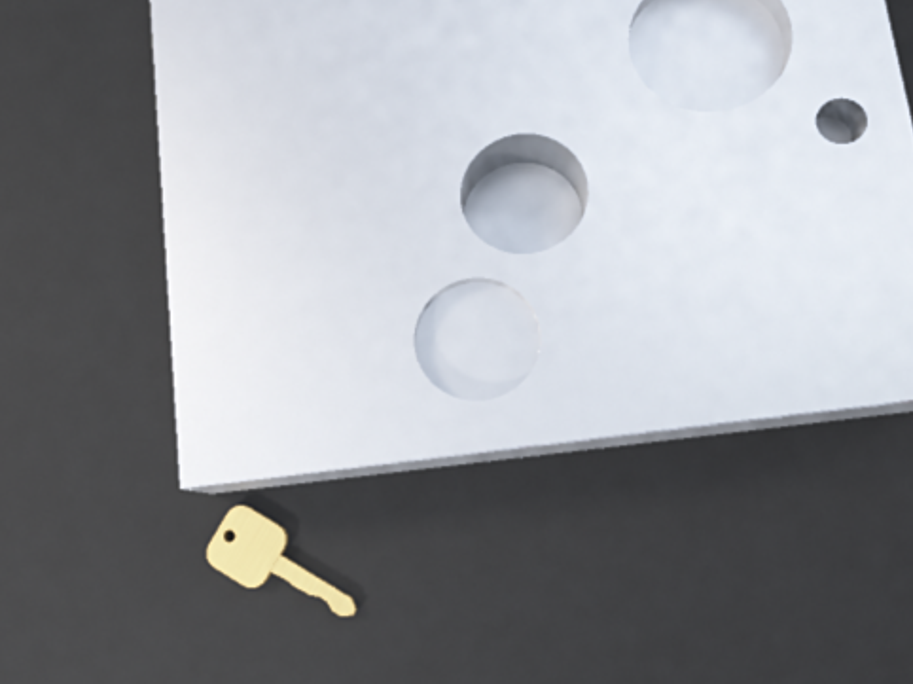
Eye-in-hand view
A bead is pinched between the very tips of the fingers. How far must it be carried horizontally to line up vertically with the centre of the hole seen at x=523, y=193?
~13.3 cm
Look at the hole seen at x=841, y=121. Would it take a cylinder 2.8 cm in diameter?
nope
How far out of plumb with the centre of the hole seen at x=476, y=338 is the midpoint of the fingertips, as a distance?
~8.9 cm
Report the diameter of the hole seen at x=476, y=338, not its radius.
~3.6 cm
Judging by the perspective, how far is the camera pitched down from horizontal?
~76°
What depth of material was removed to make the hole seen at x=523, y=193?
~1.8 cm
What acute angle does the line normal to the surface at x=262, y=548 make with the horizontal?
~90°
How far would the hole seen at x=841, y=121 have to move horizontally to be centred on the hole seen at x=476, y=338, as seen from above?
~11.8 cm
